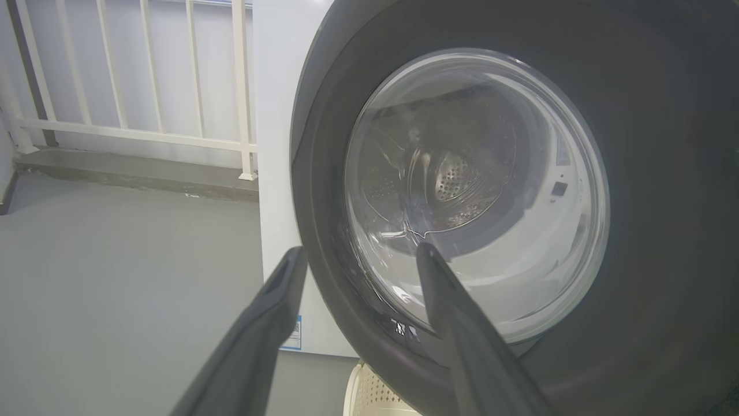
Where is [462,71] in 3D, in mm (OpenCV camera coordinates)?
(125, -170, 371)

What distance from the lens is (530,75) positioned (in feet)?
1.187

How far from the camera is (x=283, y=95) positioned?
36.8 centimetres

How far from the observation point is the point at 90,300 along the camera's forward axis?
585mm

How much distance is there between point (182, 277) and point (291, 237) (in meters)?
0.435

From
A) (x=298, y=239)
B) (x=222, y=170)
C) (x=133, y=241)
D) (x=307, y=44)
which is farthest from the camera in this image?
(x=222, y=170)

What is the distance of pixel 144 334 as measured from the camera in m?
0.542

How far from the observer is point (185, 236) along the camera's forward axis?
85.0cm

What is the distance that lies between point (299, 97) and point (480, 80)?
0.245 metres

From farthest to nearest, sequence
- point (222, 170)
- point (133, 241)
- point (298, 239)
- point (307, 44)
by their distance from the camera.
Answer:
point (222, 170) → point (133, 241) → point (298, 239) → point (307, 44)

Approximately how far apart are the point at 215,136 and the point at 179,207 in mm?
295

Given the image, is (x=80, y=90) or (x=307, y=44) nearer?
(x=307, y=44)

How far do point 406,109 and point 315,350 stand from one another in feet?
1.663

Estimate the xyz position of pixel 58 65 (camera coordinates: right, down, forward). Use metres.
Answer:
(-1.155, -0.502, 0.971)

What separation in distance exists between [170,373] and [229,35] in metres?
0.971

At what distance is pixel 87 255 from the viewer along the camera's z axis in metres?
0.703

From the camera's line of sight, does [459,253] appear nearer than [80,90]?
Yes

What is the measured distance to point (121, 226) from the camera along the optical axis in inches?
32.82

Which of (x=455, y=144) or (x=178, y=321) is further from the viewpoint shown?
(x=178, y=321)

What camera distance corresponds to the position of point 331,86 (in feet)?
1.095

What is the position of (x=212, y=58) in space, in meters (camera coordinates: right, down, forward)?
(-0.537, -0.488, 0.951)

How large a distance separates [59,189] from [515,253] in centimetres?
145.6

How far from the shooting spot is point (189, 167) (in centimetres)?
115.9
